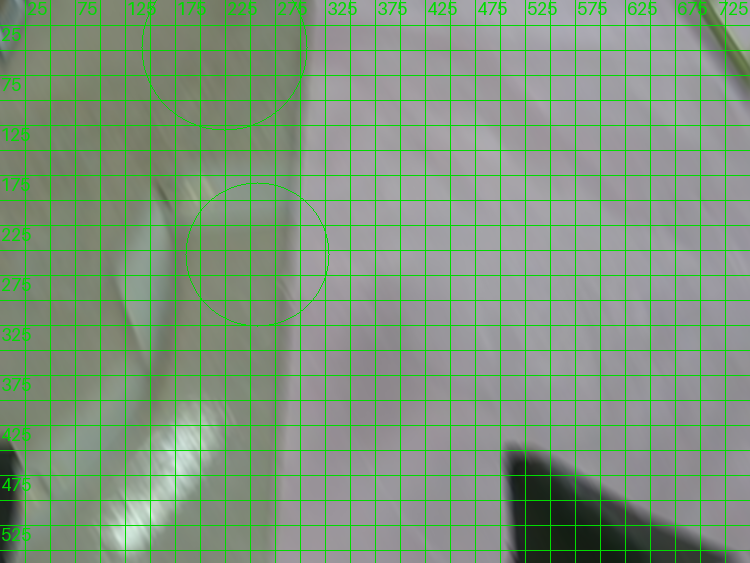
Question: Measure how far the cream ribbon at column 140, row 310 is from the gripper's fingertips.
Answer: roughly 8.0 inches

